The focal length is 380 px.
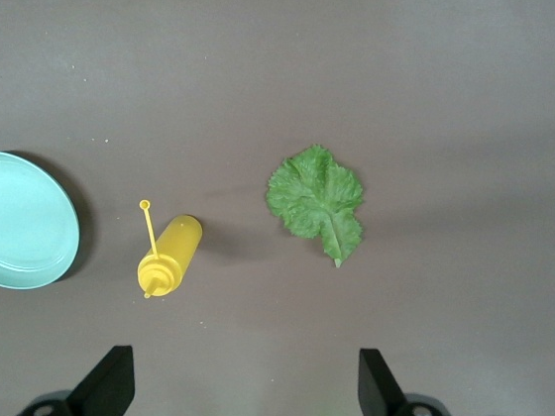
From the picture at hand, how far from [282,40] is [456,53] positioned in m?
0.209

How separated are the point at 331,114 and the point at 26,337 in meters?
0.579

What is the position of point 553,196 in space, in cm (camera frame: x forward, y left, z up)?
(51.2, -37.0, 1.5)

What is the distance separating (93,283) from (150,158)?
21.5 cm

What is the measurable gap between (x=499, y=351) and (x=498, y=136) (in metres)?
0.335

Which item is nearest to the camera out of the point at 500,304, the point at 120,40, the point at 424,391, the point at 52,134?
the point at 120,40

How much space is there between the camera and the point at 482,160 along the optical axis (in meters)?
0.500

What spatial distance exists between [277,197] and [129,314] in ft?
0.971

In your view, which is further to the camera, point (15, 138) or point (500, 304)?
point (500, 304)

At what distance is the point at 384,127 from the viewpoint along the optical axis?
0.490m

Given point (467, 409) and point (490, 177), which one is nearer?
point (490, 177)

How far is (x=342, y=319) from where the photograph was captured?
57.6 centimetres

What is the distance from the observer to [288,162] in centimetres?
50.1

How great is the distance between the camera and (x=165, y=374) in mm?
614

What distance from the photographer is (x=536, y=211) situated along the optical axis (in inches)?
20.42

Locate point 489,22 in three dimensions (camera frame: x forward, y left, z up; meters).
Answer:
(0.452, -0.248, 0.217)

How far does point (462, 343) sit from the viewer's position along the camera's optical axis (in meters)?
0.584

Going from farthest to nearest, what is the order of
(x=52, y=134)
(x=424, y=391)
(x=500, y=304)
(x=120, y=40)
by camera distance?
(x=424, y=391)
(x=500, y=304)
(x=52, y=134)
(x=120, y=40)

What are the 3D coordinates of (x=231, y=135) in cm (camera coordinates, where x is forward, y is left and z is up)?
(49.6, 5.9, 9.4)

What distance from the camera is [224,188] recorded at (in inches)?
20.38

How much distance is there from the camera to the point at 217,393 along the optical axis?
623 millimetres

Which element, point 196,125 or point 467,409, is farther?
point 467,409

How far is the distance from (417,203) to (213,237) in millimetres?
284
